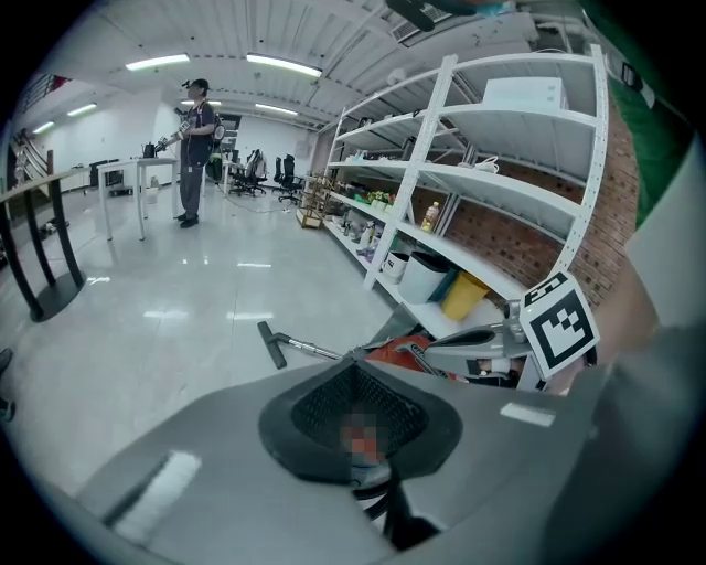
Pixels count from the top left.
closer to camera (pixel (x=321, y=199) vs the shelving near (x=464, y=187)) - The shelving near (x=464, y=187).
